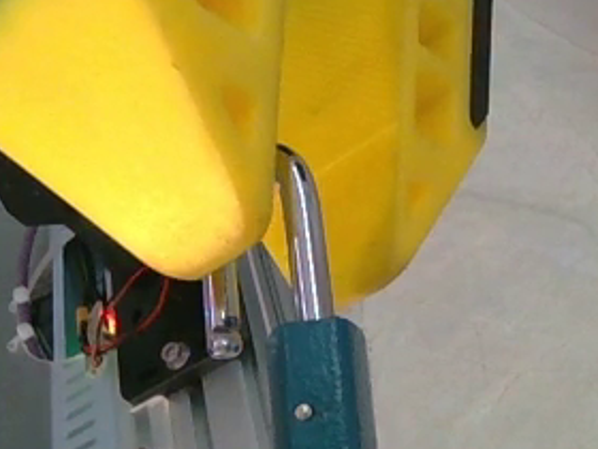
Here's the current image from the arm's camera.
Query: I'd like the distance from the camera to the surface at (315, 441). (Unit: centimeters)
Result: 8.1 cm.
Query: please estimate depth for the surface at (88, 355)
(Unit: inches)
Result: 16.7 in.
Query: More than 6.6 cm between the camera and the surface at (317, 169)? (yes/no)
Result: Yes.
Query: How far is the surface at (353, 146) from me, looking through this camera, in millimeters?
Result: 118 mm.
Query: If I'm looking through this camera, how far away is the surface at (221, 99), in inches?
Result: 3.4 in.
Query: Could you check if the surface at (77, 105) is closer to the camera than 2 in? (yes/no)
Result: No.
